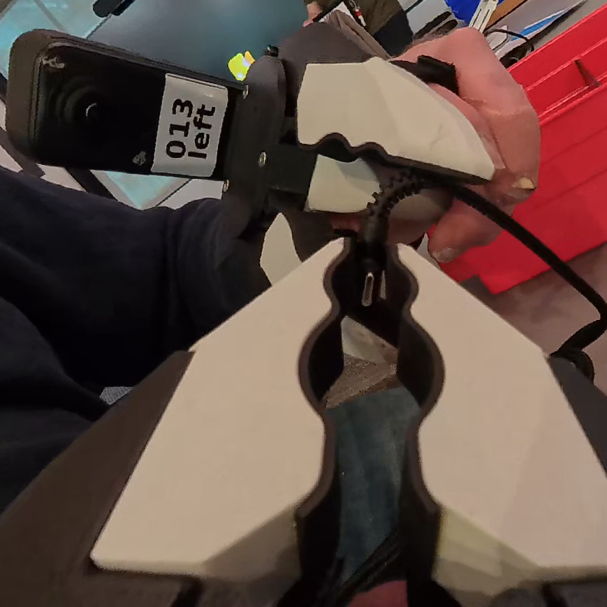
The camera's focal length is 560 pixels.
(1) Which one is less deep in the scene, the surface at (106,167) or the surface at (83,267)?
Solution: surface at (106,167)
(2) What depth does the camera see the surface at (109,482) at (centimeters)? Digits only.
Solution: 7.6
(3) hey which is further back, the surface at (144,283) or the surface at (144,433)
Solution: surface at (144,283)
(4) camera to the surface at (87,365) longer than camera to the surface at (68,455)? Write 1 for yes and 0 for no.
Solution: 1
